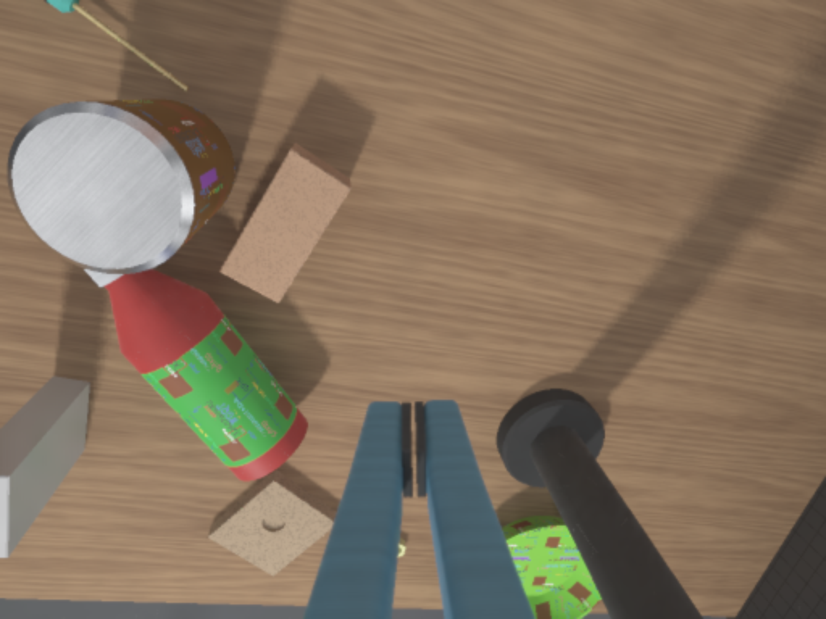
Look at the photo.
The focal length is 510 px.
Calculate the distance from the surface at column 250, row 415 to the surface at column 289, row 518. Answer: ~141 mm
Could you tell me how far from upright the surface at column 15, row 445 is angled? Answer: ~0°
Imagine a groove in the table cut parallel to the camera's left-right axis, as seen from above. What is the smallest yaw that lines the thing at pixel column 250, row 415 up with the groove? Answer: ~62°
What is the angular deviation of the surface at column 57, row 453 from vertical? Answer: ~0°
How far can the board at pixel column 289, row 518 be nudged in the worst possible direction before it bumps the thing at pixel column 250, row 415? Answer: ~39 mm
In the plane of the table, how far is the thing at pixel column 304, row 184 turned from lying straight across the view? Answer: ~55°
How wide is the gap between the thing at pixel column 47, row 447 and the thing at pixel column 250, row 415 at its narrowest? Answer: ~58 mm
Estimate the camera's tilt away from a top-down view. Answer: ~24°
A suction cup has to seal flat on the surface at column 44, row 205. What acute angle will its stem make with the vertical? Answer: ~0°
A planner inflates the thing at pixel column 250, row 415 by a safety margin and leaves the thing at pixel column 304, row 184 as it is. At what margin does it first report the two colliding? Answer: ~22 mm
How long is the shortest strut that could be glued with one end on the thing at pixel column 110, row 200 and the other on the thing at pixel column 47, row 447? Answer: ~136 mm
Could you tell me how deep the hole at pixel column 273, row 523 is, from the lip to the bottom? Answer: ~3 mm
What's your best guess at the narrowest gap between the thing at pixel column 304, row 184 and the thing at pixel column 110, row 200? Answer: ~18 mm
